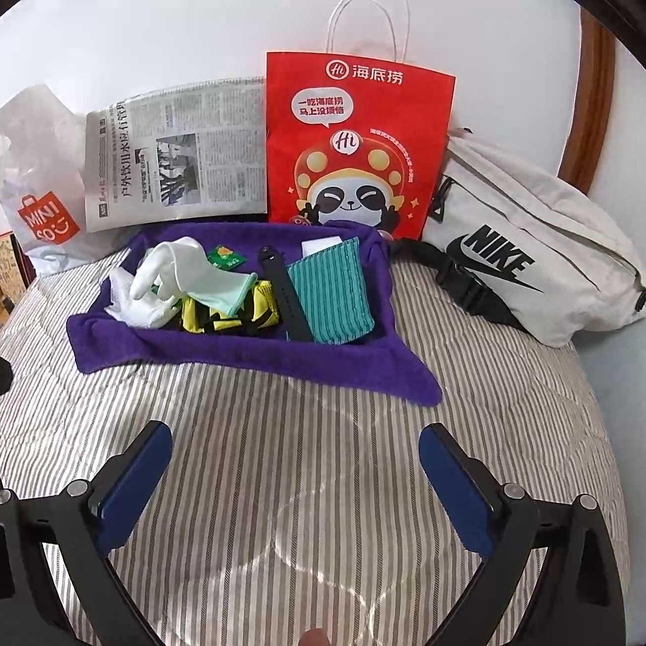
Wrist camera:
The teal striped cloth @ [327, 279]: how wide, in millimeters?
65mm.

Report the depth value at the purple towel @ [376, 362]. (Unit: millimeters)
265mm.

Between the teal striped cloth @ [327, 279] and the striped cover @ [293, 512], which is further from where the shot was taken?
The teal striped cloth.

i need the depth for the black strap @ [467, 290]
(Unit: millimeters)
342mm.

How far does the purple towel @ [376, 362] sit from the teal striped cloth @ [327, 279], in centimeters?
9.7cm.

